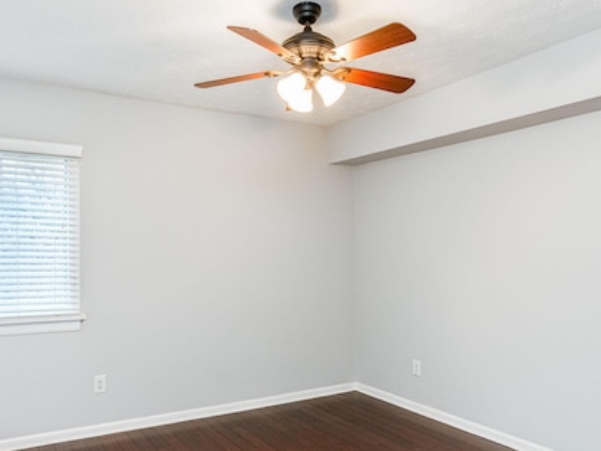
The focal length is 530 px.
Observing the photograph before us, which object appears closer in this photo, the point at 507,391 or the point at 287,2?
the point at 287,2

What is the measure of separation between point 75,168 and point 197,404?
205 centimetres

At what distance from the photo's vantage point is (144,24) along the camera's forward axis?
289 centimetres

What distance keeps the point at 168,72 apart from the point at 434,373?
3.01 metres

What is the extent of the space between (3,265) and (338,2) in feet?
9.19

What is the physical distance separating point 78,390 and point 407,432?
7.98 feet

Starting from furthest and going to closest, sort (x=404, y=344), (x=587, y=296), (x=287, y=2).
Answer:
(x=404, y=344) → (x=587, y=296) → (x=287, y=2)

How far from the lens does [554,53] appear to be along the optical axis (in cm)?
305

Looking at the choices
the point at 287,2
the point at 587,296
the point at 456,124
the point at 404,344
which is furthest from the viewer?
the point at 404,344

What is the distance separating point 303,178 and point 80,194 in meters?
1.89

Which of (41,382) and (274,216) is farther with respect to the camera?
(274,216)

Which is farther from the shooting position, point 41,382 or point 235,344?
point 235,344

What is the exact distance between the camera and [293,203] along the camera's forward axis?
16.1 ft

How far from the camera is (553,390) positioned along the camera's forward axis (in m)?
3.28

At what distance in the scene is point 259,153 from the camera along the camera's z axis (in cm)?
476

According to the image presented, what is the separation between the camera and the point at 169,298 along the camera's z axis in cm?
430

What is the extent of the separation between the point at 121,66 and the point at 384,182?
93.9 inches

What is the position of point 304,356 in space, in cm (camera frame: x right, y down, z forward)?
(5, 121, 489)

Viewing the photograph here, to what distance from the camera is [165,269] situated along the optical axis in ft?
14.1

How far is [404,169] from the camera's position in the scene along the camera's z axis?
4.63 meters

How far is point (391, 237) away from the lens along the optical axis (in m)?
4.76

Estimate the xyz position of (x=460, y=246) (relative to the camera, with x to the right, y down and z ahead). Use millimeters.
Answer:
(1247, 161, 4050)

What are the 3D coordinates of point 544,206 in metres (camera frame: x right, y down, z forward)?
(1.61, -0.13, 3.40)
